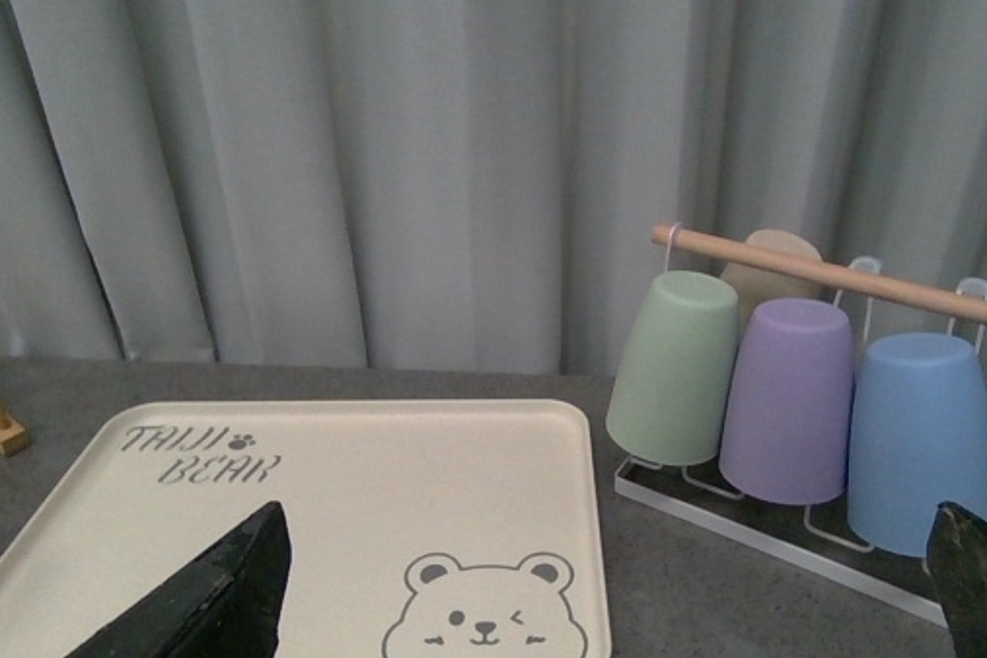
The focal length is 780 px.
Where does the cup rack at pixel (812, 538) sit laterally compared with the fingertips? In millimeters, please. To line the gripper up with the cup rack at pixel (812, 538), it needs to move 170 mm to the right.
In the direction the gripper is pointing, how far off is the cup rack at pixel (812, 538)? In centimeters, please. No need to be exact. The approach depth from the fingertips to the cup rack at pixel (812, 538) is about 29 cm.
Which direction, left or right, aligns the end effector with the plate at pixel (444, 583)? From the hand's current position, the plate at pixel (444, 583) is to the left.
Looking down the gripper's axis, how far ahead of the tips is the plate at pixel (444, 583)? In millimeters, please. Along the tool axis, the plate at pixel (444, 583) sits beyond the tool tip by 262 mm.
